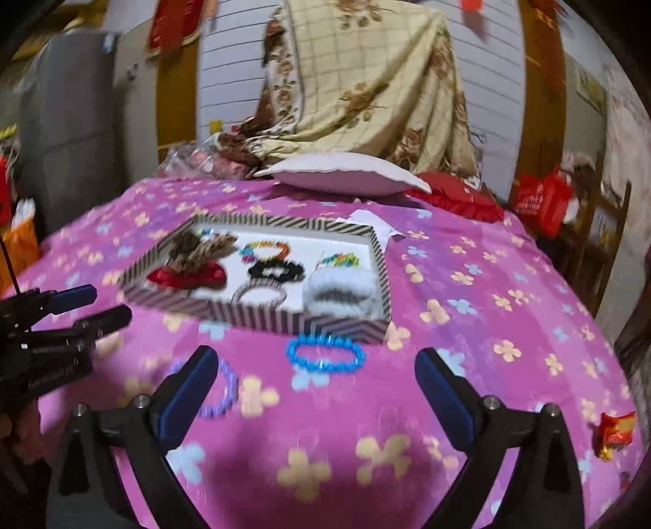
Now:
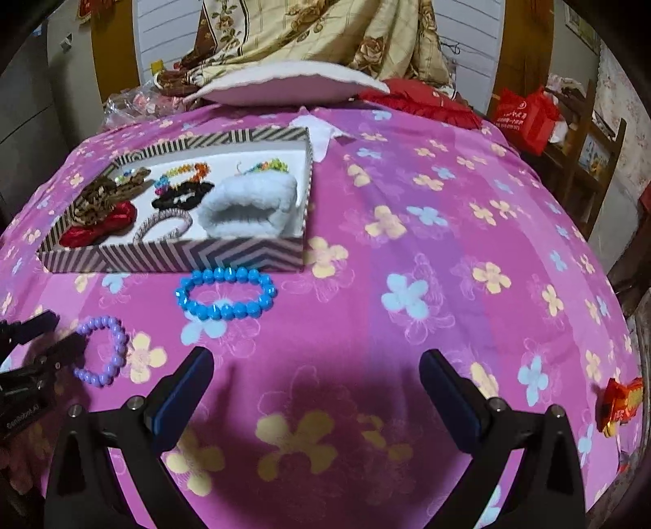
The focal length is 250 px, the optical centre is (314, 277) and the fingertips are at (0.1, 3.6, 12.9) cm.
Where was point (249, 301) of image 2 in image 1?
[346, 362]
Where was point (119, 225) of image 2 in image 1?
[214, 282]
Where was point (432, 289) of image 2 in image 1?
[467, 359]
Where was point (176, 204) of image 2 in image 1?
[270, 276]
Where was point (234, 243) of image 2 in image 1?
[342, 319]
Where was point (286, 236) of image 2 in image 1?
[378, 319]
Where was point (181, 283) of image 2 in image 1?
[290, 343]
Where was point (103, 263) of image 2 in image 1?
[204, 312]
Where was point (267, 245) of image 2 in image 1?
[365, 324]
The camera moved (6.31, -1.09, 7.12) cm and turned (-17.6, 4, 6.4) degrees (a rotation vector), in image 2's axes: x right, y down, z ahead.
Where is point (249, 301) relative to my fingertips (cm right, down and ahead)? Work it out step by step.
Match in image 1: (346, 362)
Lens distortion: small
Corrected for the turn = (346, 362) rotated by (17.6, -4, -6.4) degrees = (332, 279)
Parallax in x = 332 - 249 = 83 px
Pixels from centre = 332 - 314 = 18 px
Depth = (focal length * move right - pixels from centre * move ahead) / parallax = (250 * 6.31 - 18 * 7.12) / 83 = (1577.5 - 128.16) / 83 = 1449.34 / 83 = 17.5 cm
Right of the camera: about -4.7 cm
Down from the camera: about 1.7 cm
From the fingertips = (right, down, depth) - fingertips = (-4.7, 1.7, 17.5) - (0.1, 3.6, 12.9) = (-4.8, -1.9, 4.6) cm
Between the fingers? no
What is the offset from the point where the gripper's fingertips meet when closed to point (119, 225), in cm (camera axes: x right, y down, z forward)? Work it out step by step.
Match in image 1: (214, 282)
Lens distortion: too large to triangulate
Depth by eye: about 20.7 cm
Right of the camera: about -21.5 cm
Down from the camera: about -5.7 cm
From the fingertips = (right, down, depth) - fingertips = (-21.5, -5.7, 20.7) - (0.1, 3.6, 12.9) = (-21.6, -9.3, 7.8) cm
Between the fingers? no
